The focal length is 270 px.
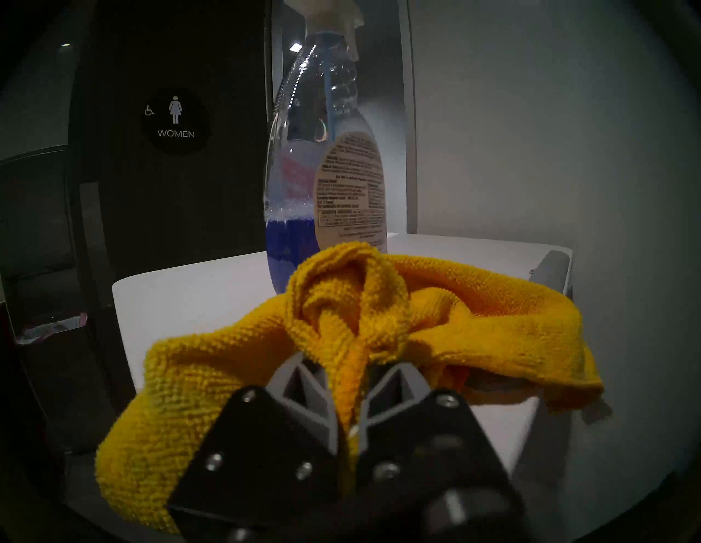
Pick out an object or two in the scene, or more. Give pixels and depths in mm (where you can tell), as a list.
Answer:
- white table (197, 299): 255 mm
- yellow cloth (379, 325)
- spray bottle (323, 159)

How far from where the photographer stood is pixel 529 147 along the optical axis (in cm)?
52.1

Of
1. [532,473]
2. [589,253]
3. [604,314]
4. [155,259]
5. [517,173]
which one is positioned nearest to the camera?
[604,314]

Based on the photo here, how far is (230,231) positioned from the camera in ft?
4.13

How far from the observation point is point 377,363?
0.10 m

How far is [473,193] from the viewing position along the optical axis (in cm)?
64.5

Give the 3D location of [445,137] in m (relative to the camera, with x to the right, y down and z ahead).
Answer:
(0.253, -0.357, 0.671)

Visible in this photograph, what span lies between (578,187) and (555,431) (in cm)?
45.7

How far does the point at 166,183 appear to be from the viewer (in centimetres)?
102.6

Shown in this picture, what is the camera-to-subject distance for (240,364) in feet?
0.33

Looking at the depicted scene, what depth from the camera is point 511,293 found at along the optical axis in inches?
5.39

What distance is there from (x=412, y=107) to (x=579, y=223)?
53.2 centimetres

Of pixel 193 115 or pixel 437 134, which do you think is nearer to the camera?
pixel 437 134

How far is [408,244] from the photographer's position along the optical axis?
0.55m

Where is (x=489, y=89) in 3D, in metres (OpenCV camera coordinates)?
(0.328, -0.431, 0.553)

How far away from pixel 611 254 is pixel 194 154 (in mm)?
1445

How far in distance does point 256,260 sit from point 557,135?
0.64 metres

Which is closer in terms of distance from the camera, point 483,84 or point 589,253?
point 589,253
